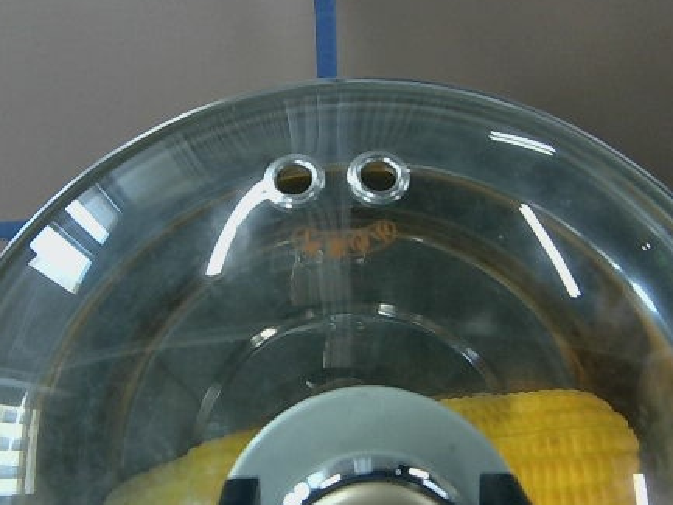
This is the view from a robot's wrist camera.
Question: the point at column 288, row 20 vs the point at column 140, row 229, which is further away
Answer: point at column 288, row 20

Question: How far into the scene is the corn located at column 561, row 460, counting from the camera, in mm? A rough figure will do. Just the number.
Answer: 219

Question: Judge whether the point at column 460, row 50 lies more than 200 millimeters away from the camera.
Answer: yes

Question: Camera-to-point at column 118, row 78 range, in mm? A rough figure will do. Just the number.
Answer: 352

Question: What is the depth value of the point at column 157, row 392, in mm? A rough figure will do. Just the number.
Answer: 218

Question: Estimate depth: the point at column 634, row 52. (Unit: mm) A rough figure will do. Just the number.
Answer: 350

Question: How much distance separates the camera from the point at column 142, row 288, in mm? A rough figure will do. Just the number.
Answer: 215

